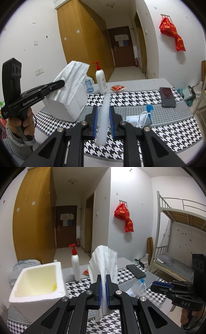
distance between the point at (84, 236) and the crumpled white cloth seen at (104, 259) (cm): 303
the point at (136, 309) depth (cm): 6
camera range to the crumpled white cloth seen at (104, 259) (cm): 13
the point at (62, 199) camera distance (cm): 262
